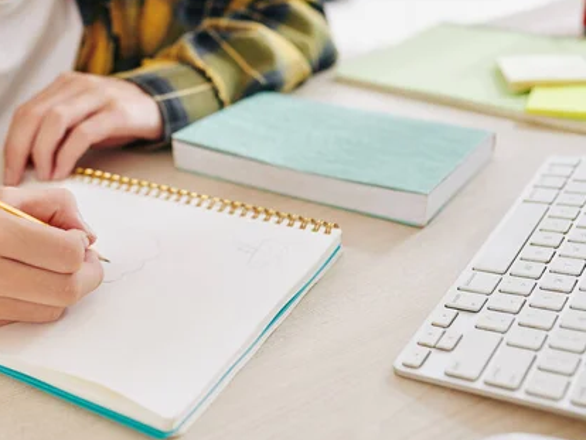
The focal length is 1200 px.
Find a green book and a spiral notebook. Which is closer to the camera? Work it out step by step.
Green book: pixel (337, 154), depth ≈ 90.0 cm
Spiral notebook: pixel (166, 303), depth ≈ 73.7 cm
Comparison: 73.7 < 90.0
Answer: spiral notebook
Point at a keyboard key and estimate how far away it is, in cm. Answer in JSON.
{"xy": [510, 238], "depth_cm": 78.1}
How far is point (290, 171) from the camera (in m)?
0.882
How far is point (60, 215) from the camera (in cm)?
76.8
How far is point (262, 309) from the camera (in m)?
0.723
